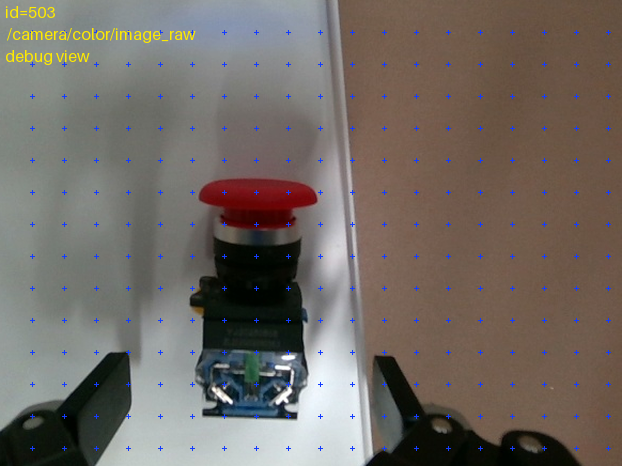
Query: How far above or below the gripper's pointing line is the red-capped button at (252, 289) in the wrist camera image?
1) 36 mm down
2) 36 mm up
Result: 2
